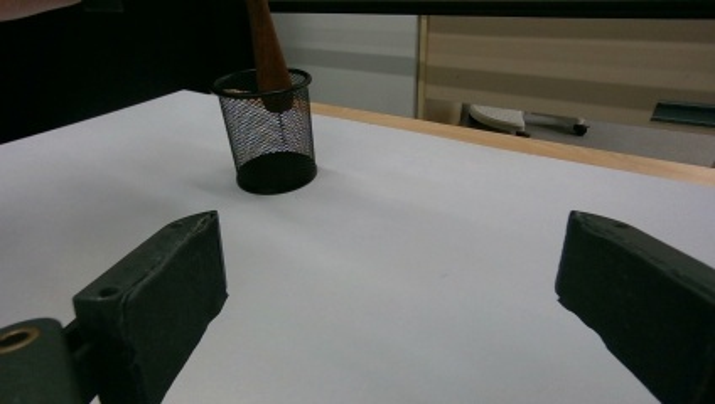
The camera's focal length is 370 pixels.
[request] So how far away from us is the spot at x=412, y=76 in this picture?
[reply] 149.8 cm.
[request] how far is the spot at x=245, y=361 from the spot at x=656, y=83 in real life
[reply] 141.6 cm.
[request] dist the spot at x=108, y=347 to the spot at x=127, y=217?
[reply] 31.6 cm.
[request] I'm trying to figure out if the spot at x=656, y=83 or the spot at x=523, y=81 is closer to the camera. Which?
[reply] The spot at x=656, y=83.
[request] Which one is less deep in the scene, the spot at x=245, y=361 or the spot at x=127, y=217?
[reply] The spot at x=245, y=361.
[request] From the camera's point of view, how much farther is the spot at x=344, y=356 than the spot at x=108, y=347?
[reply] 14.4 cm.
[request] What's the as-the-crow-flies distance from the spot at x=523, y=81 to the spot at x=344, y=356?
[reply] 137.3 cm.
